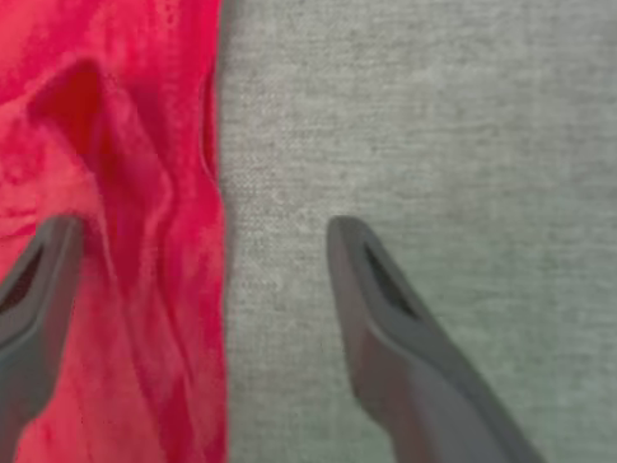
Q: How far off is the surface at [496, 425] from whoever took this picture?
(A) 9 mm
(B) 18 mm
(C) 37 mm
(D) 74 mm
A: D
Q: how far is the surface at [195, 341] from the surface at [65, 12] in real life
(A) 38 mm
(B) 75 mm
(C) 19 mm
A: B
Q: The surface at [247, 196] is how far from the camera?
(A) 126 mm
(B) 78 mm
A: A
Q: In this photo, does the surface at [65, 12] lie less than 80 mm from the point the shot was taken from?
(A) Yes
(B) No
A: B
Q: How far is the surface at [272, 1] to the surface at [496, 425]?
(A) 92 mm
(B) 147 mm
(C) 233 mm
A: A
Q: Give me the range from the camera to the surface at [272, 1].
(A) 18 mm
(B) 67 mm
(C) 35 mm
(D) 128 mm
A: D
Q: Give the 3D distance separating the surface at [234, 65] and the surface at [247, 196].
A: 28 mm
Q: depth of the surface at [195, 341]
(A) 250 mm
(B) 125 mm
A: B
